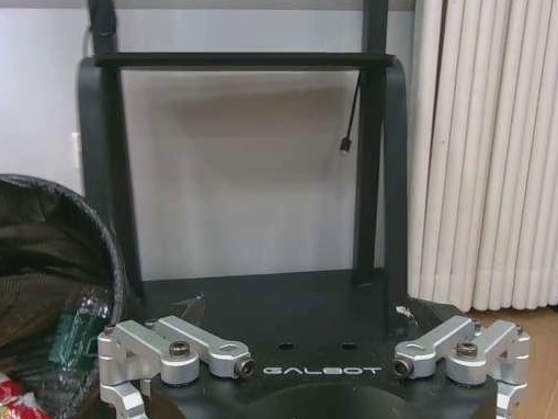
How much is the distance from the point at (359, 140) to the bin at pixel (18, 259)?
approximately 0.695 m
Ranking the bin at pixel (18, 259) and the point at (283, 281) by distance from the camera, which comes out farther?
the point at (283, 281)
In this image, which is closer: the point at (321, 245) or the point at (67, 76)?
the point at (67, 76)
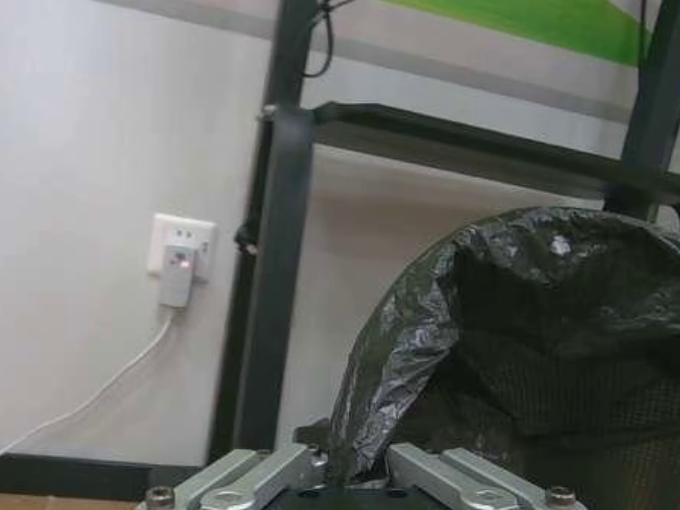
How much is the distance from the point at (592, 477) to the point at (311, 349)?
approximately 0.642 m
Ranking the point at (459, 50) and the bin at pixel (671, 427) by distance from the camera, which comes out farther?
the point at (459, 50)
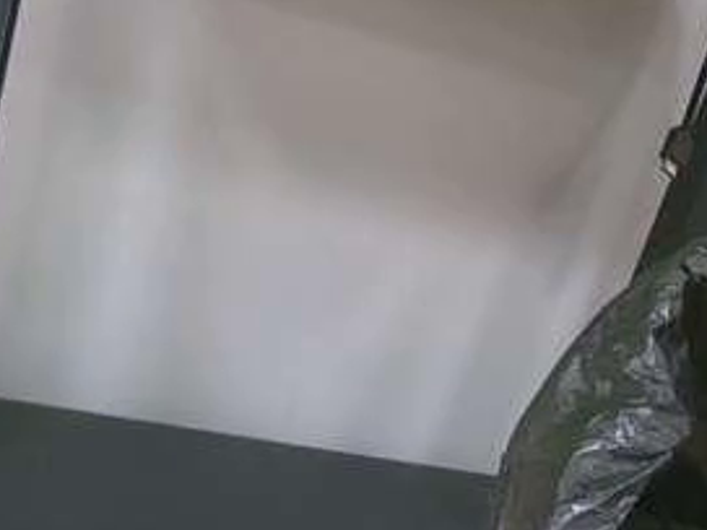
How much is the distance from the liner at pixel (638, 427) to the point at (74, 274)?
approximately 0.674 m
Ranking the point at (385, 414) and the liner at pixel (638, 427) by distance from the camera, which comes out farther?
the point at (385, 414)
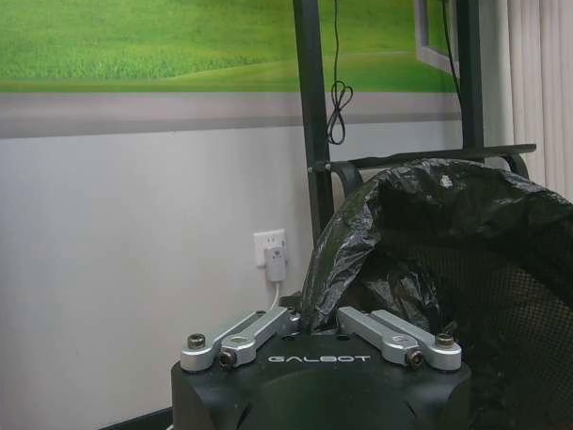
How much is the distance from the point at (468, 73) to the point at (555, 229)?
approximately 0.936 m
Ranking the point at (555, 229) and the point at (425, 83) by distance from the camera, which comes out farther?
the point at (425, 83)
